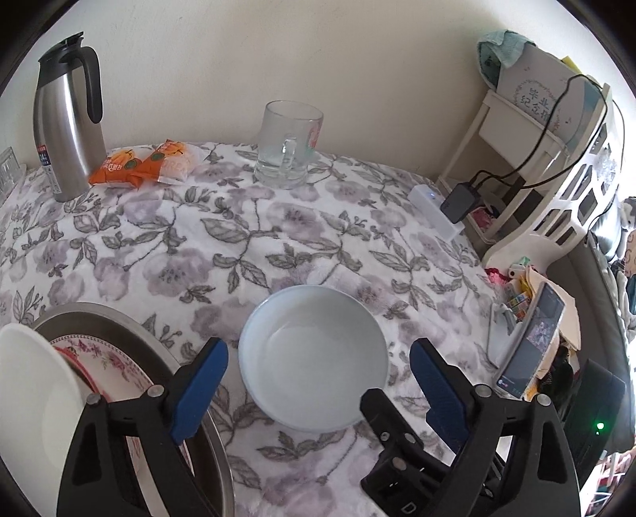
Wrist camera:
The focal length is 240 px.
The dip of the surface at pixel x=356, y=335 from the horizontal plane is 45 degrees.
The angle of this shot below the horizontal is 50 degrees.
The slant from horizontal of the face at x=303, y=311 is 48 degrees.
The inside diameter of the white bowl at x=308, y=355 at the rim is 4.1 in.
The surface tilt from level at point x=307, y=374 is 8 degrees.
